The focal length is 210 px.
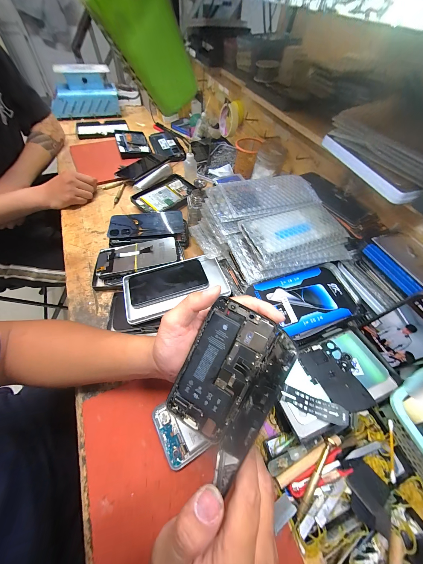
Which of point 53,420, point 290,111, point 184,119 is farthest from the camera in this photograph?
point 184,119

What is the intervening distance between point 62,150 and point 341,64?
29.14 inches

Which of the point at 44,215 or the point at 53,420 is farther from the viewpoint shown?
the point at 44,215

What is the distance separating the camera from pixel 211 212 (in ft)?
1.21

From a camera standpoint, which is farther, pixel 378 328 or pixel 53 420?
pixel 53 420

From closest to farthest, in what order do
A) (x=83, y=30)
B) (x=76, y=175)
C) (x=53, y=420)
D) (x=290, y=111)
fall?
1. (x=53, y=420)
2. (x=290, y=111)
3. (x=76, y=175)
4. (x=83, y=30)

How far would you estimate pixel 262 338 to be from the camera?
0.674 ft

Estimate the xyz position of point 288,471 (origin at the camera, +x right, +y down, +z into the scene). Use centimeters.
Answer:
(9.6, 23.4, 25.4)

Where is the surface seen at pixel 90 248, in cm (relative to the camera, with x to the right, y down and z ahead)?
(-26.5, -7.4, 45.1)

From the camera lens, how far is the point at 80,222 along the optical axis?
0.49 metres

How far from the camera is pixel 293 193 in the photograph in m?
0.38

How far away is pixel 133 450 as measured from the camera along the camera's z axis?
26.6 cm

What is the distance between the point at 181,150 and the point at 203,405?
2.422 ft

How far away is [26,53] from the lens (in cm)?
125.7

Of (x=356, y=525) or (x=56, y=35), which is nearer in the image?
(x=356, y=525)

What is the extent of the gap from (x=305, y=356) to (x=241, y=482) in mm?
210

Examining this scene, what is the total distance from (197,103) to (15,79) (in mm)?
594

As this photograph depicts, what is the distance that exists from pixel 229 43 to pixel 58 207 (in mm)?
623

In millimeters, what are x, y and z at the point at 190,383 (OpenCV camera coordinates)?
(-23, 110, 222)

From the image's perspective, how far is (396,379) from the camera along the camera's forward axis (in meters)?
0.29

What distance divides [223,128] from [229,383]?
30.74 inches

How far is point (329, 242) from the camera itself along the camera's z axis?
33.5 centimetres

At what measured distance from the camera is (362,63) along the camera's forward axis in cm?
40.3
